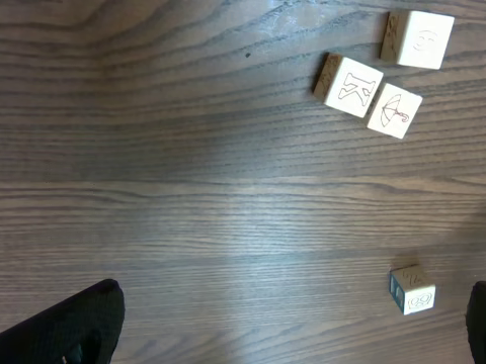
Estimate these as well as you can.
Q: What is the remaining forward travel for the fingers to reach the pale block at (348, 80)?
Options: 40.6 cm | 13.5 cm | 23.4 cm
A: 13.5 cm
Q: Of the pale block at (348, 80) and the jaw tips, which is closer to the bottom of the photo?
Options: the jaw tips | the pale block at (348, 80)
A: the jaw tips
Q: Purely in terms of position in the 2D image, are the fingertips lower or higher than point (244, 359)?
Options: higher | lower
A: higher
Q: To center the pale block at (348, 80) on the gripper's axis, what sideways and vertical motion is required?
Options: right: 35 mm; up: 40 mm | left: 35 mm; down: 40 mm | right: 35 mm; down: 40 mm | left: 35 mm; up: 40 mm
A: right: 35 mm; up: 40 mm
